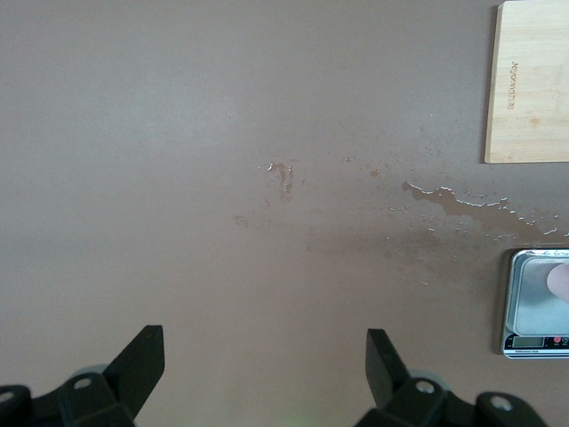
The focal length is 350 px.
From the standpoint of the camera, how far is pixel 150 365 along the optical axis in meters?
0.136

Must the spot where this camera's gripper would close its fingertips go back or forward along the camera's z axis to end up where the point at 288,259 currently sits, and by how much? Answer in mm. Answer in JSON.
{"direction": "forward", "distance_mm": 438}

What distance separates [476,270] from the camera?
604 millimetres

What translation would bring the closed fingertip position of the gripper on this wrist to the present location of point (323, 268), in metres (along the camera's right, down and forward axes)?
(0.073, 0.027, 0.441)

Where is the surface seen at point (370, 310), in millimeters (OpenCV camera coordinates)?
(150, 168, 620)

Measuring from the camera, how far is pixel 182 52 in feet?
1.762

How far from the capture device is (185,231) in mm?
594

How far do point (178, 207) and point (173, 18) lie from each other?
29.7cm

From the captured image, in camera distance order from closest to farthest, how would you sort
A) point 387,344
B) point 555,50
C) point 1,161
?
point 387,344
point 555,50
point 1,161

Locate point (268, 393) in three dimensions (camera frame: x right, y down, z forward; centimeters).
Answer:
(-3.7, 33.6, 65.3)

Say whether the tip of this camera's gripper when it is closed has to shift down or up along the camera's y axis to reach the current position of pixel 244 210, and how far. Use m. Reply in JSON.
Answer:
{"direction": "up", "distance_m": 0.074}

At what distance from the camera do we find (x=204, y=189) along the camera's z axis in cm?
58.0

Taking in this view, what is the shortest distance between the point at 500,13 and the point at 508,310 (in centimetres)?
48.0

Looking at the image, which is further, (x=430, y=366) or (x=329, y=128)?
(x=430, y=366)

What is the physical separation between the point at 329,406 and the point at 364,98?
1.859ft

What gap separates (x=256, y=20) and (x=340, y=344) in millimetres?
567

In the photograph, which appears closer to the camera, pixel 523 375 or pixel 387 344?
pixel 387 344

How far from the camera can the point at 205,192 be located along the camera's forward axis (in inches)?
22.86

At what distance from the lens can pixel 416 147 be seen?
0.563 metres

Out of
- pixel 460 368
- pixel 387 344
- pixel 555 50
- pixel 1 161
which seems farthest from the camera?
pixel 460 368

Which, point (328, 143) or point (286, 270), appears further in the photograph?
point (286, 270)

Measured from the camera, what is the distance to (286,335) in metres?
0.630

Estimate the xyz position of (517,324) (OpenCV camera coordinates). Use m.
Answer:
(0.394, 0.183, 0.583)

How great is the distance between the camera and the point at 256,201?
0.583 metres

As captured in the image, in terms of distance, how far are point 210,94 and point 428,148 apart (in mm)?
365

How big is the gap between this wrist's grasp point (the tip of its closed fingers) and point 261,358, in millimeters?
517

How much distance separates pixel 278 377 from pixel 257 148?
424 millimetres
